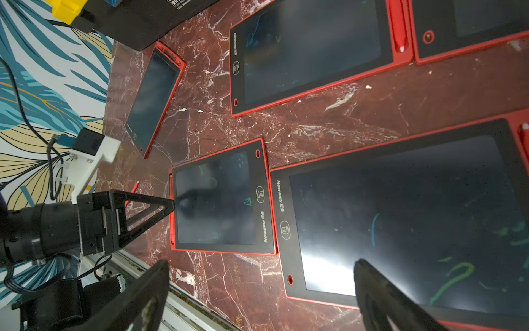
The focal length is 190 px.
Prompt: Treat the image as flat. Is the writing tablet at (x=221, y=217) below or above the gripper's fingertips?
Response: above

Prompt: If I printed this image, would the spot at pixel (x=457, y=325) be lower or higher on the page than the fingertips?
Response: lower

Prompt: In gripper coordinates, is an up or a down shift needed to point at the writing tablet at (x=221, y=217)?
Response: down

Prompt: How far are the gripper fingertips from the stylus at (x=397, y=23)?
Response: about 239 mm

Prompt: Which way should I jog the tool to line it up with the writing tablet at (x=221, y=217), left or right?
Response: left

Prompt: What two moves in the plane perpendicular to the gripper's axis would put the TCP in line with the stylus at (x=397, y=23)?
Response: 133 mm to the right; 121 mm up

